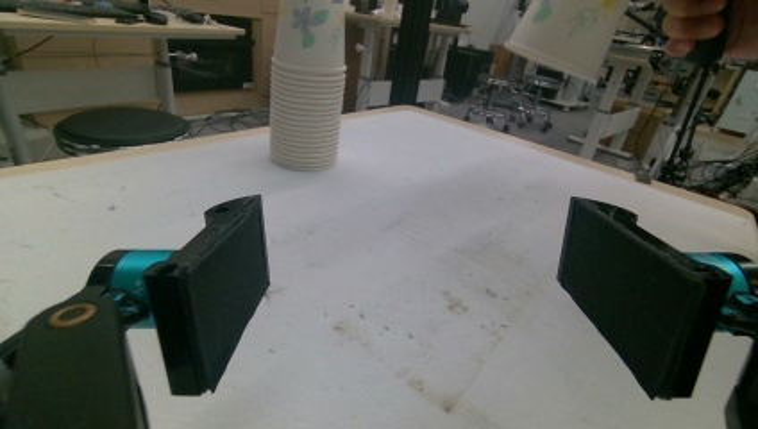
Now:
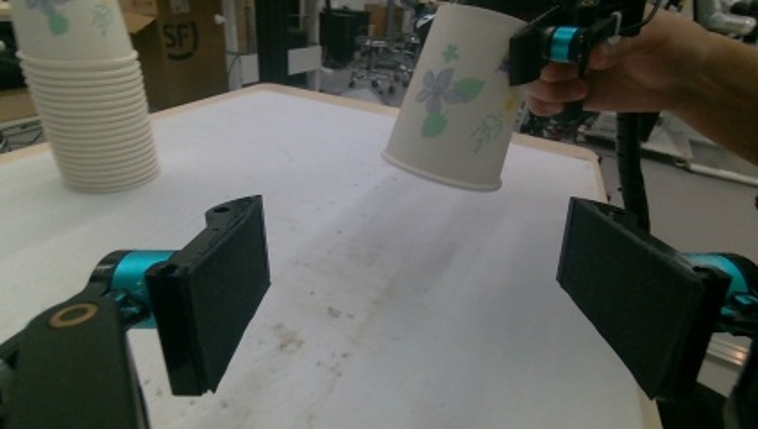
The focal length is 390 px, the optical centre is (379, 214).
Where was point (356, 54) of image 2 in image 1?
[475, 91]
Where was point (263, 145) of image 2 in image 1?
[415, 154]
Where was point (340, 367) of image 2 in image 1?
[499, 334]
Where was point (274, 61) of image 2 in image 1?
[405, 88]
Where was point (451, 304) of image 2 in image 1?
hidden
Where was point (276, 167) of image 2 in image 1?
[428, 173]
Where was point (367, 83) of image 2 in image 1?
[483, 119]
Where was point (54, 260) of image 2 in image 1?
[272, 211]
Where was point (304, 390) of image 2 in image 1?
[471, 343]
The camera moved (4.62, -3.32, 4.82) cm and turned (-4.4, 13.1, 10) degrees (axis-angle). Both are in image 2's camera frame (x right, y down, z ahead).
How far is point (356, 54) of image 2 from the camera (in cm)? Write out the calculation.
In image 1: (475, 91)
Lens distortion: small
Without the rotation = (475, 91) rotated by (4.4, -13.1, -10) degrees = (360, 53)
Shift in x = 360 − 356 = 4 px, too small to triangulate
Estimated depth ≈ 376.9 cm
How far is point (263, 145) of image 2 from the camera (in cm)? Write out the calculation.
In image 1: (415, 154)
Lens distortion: small
Without the rotation = (415, 154) rotated by (4.4, -13.1, -10) degrees = (312, 125)
Shift in x = 312 − 263 = 49 px
Pixels from centre = 312 − 379 = -67 px
Depth = (focal length × move right − pixels from centre × move ahead) / shift = (390 × 4.62 − (-67) × 4.82) / 49 = (1801.8 − (-322.94)) / 49 = 2124.74 / 49 = 43.4 cm
